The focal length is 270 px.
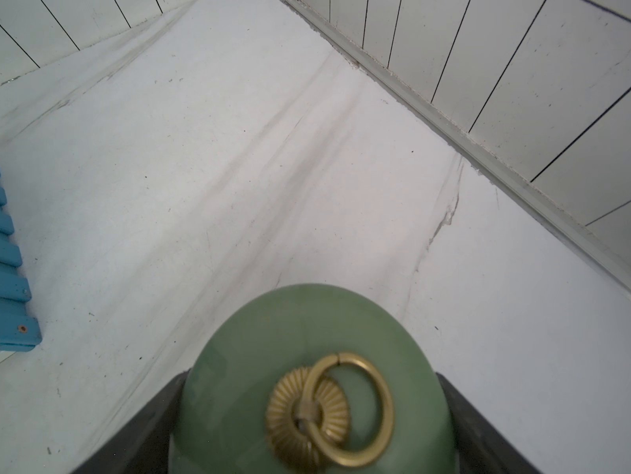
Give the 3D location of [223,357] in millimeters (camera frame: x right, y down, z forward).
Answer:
(-26, 32, 74)

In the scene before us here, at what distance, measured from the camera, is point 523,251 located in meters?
0.208

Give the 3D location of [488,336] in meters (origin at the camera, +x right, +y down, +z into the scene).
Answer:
(0.119, 0.064, 0.184)

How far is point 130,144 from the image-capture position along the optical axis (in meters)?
0.275

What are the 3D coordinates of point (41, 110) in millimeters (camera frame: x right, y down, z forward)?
(-325, -139, 305)

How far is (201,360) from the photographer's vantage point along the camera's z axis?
0.077 meters

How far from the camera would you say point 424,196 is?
9.14 inches

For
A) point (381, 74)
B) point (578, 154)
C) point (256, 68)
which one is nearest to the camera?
point (578, 154)

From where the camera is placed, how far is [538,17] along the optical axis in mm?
221

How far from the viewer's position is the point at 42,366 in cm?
18.9

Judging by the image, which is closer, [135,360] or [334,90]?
[135,360]

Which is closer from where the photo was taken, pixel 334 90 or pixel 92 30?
pixel 334 90

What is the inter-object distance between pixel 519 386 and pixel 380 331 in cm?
15.7

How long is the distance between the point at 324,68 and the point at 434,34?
0.124 metres

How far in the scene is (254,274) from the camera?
210 millimetres

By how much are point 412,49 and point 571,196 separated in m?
0.229

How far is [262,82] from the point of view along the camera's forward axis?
305mm

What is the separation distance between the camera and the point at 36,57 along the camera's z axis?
1.175ft

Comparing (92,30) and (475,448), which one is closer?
(475,448)

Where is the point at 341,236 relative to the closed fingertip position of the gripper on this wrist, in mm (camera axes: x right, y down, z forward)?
(23, -51, 125)

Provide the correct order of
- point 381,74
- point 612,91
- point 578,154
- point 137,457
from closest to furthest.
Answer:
1. point 137,457
2. point 612,91
3. point 578,154
4. point 381,74

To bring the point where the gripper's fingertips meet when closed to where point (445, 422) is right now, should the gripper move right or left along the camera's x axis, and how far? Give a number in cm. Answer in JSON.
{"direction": "right", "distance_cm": 3.7}

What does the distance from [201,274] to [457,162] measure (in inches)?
9.56

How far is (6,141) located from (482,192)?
19.48 inches

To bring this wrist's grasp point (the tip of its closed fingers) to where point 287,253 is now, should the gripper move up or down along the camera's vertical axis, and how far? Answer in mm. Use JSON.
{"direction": "up", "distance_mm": 38}

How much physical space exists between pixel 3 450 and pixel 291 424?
0.244 meters

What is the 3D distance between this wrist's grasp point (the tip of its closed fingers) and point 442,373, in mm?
123
